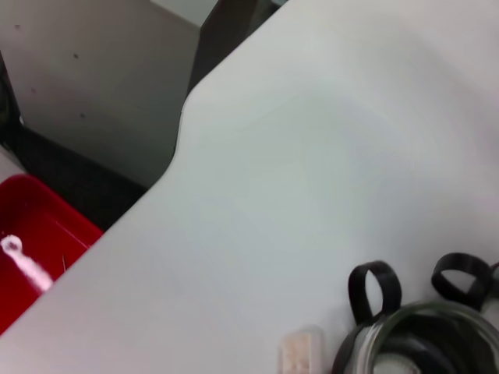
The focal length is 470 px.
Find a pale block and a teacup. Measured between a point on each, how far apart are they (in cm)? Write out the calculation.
Pale block: at (300, 354), depth ≈ 21.4 cm
Teacup: at (425, 339), depth ≈ 21.8 cm
Offset across the image ≈ 5.8 cm
Depth offset = 21.8 - 21.4 = 0.4 cm
Straight-line distance = √(offset across the image² + depth offset²) = √(5.8² + 0.4²) = 5.8 cm
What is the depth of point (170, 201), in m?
0.237
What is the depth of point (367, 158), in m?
0.275
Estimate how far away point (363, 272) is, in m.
0.238
